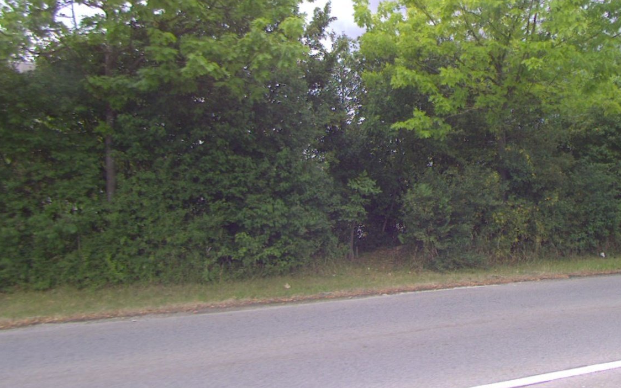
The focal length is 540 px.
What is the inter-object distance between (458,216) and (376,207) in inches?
132

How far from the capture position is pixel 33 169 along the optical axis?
368 inches

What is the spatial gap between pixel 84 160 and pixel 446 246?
7.01 m

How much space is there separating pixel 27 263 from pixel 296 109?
204 inches

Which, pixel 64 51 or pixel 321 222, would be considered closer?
pixel 64 51

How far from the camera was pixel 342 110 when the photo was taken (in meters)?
12.5

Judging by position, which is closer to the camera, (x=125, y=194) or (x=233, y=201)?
(x=125, y=194)

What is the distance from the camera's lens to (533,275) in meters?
8.90

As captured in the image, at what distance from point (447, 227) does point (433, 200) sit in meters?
0.64

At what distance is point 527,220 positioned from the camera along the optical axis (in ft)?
40.8

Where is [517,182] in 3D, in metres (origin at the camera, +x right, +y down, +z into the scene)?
(4.96, -0.26, 12.68)

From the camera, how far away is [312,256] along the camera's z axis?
10557 mm

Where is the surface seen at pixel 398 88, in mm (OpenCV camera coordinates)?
(1997, -2292, 12095)

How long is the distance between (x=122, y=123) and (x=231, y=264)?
2.93m

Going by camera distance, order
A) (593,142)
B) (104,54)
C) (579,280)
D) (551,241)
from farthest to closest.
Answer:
(593,142)
(551,241)
(104,54)
(579,280)

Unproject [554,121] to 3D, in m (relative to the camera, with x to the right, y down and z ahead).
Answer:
(5.66, -1.62, 12.19)

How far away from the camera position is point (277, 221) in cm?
1022

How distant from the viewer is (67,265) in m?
8.92

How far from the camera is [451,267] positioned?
953cm

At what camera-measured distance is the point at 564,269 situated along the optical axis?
383 inches

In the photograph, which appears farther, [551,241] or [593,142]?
[593,142]

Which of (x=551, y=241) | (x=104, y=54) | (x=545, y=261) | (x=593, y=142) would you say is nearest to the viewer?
(x=104, y=54)

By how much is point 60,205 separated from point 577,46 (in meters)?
9.44
